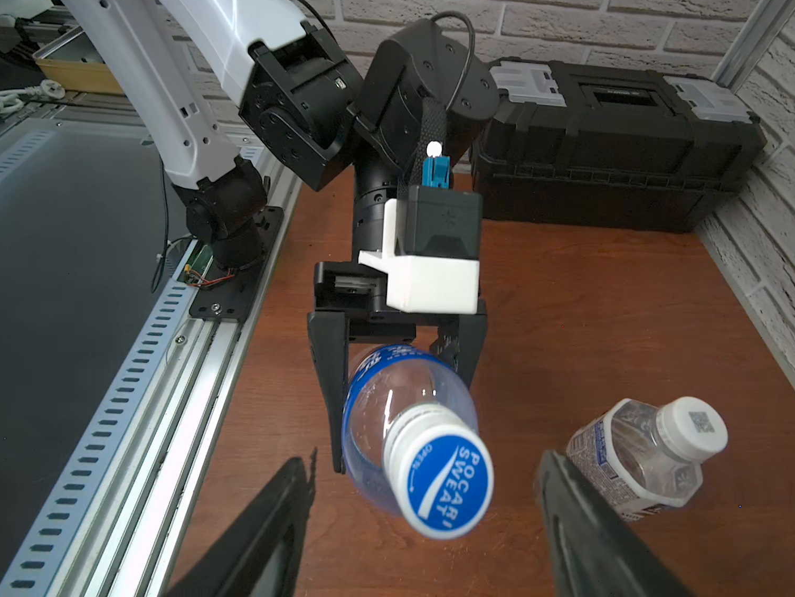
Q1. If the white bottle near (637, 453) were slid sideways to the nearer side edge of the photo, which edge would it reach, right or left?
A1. right

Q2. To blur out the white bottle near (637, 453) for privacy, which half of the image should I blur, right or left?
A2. right

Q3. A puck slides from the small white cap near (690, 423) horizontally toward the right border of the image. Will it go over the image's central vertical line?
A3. no

